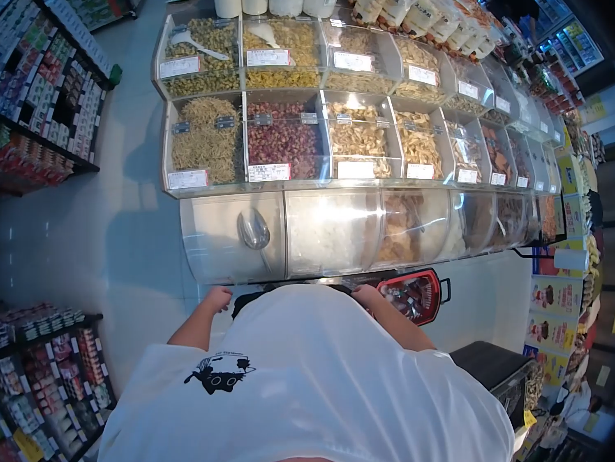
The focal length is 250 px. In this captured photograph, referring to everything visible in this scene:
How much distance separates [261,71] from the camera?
0.487 metres

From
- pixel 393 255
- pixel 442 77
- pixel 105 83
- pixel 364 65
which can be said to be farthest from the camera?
pixel 105 83

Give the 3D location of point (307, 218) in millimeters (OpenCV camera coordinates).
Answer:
(1, -43, 850)

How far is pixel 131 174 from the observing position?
146.2cm

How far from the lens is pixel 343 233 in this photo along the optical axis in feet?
2.882

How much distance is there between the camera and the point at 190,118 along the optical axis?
0.545 m

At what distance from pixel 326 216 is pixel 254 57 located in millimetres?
552

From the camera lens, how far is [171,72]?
419mm

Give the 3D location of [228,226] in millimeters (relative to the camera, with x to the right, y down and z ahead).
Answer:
(-275, -17, 851)

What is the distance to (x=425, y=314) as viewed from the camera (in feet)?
4.604

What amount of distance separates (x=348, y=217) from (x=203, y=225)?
0.503m

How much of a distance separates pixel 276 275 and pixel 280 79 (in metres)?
0.627

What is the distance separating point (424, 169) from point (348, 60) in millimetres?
344

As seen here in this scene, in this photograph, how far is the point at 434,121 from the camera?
0.699 metres

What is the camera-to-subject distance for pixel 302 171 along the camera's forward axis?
0.605m

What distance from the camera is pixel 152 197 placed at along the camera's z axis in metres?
1.501

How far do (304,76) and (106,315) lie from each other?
1812 mm

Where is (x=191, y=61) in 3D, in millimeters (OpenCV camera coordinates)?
(-239, -377, 421)

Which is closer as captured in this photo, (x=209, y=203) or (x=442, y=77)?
(x=442, y=77)

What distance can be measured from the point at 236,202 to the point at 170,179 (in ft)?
1.089

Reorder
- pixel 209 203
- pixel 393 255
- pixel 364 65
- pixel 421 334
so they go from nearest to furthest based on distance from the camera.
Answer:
pixel 421 334 → pixel 364 65 → pixel 209 203 → pixel 393 255

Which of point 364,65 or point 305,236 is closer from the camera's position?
point 364,65

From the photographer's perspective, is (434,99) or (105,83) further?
(105,83)
